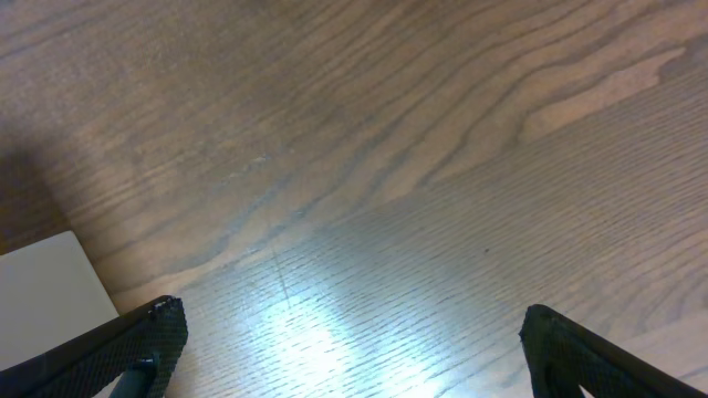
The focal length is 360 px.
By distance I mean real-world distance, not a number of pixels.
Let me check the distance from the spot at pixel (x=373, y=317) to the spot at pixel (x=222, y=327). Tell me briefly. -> 12 cm
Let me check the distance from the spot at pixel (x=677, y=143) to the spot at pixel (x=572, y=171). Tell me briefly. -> 8 cm
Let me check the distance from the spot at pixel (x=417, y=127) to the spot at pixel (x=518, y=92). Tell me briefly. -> 7 cm
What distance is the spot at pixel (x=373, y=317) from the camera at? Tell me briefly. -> Its depth is about 27 cm.
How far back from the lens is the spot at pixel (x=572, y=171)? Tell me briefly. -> About 25 cm.
